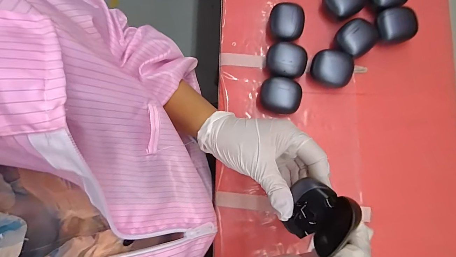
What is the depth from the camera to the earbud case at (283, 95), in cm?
34.4
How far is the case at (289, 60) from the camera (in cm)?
35.4
